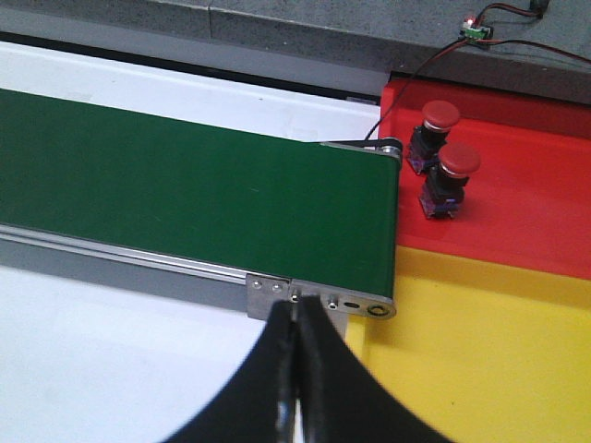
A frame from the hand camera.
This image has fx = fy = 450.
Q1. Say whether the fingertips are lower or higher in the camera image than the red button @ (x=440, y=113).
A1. lower

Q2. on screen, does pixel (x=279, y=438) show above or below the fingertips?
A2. below

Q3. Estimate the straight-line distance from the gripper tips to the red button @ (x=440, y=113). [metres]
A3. 0.394

